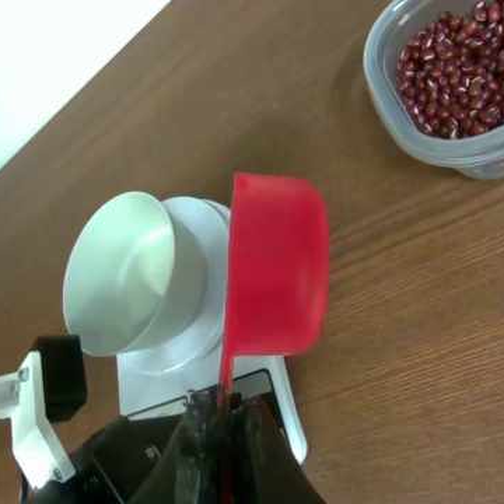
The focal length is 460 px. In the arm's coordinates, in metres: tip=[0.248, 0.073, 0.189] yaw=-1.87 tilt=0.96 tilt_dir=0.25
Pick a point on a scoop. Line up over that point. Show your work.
Scoop: at (277, 261)
Spot straight below the gripper: (458, 417)
Offset right in the picture ≈ 0.012 m, ignoring height (the point only appears left of the landing spot because of the viewpoint)
Offset up in the picture ≈ 0.033 m
Picture right, in the arm's axes = (cos(yaw), sin(yaw)) = (cos(-1.87), sin(-1.87)) = (-0.295, -0.956)
Picture up, in the arm's axes = (-sin(yaw), cos(yaw)) = (0.956, -0.295)
Move = offset right × picture right + offset up × picture up = 0.012 × (-0.295, -0.956) + 0.033 × (0.956, -0.295) = (0.028, -0.021) m
Goal = tip + move = (0.248, 0.073) + (0.028, -0.021) = (0.276, 0.052) m
Length of the move = √(0.028² + (-0.021)²) = 0.035 m
Lined up before the move (within 0.02 m)? 0.035 ≥ 0.02, so no
